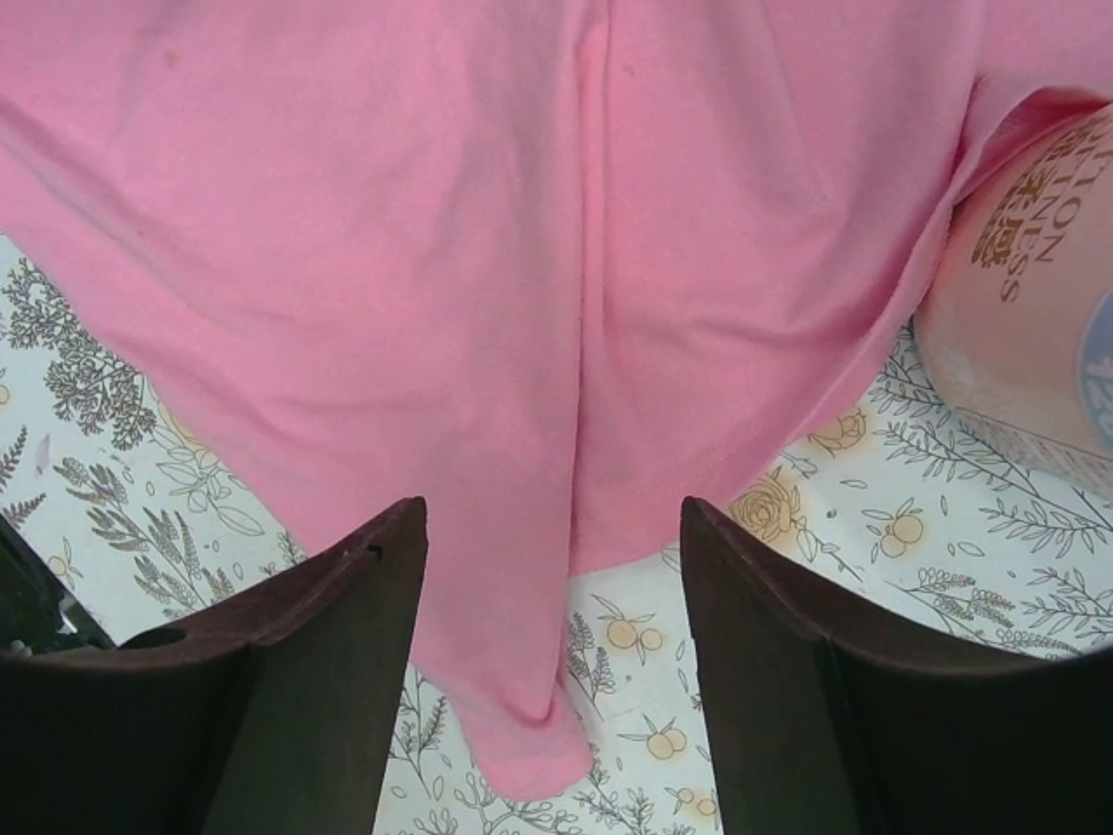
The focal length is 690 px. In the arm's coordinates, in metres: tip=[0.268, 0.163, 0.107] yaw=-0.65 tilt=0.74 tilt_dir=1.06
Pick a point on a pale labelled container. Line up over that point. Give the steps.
Pale labelled container: pixel (1026, 261)
Going straight down, the gripper lands at: (584, 449)
Error right in the image ≈ 0.107 m
Error up in the image ≈ 0.055 m
Image right, in the arm's axes = (cos(yaw), sin(yaw)) = (cos(-0.65), sin(-0.65)) = (0.796, -0.605)
Image up, in the arm's axes = (-sin(yaw), cos(yaw)) = (0.605, 0.796)
Move = error right × image right + error up × image up = 0.107 × (0.796, -0.605) + 0.055 × (0.605, 0.796) = (0.118, -0.021) m
New position = tip + move = (0.268, 0.163) + (0.118, -0.021) = (0.386, 0.142) m
Distance to move = √(0.118² + (-0.021)²) = 0.120 m
Lined up before the move (within 0.02 m)? 0.120 ≥ 0.02, so no
